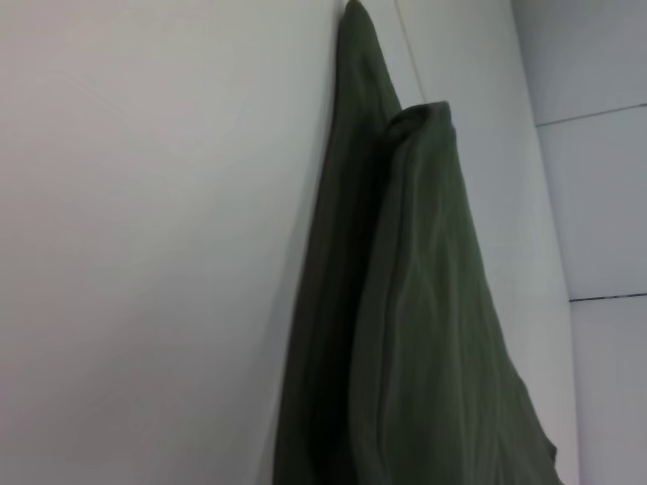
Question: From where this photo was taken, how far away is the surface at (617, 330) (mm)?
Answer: 1104 millimetres

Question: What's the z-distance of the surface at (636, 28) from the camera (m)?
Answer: 0.829 metres

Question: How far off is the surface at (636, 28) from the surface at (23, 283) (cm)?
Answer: 92.3 centimetres

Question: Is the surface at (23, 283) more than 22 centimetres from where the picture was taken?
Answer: No

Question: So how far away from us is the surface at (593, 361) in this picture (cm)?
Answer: 108.2 centimetres

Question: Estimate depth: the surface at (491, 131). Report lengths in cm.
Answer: 54.9 centimetres

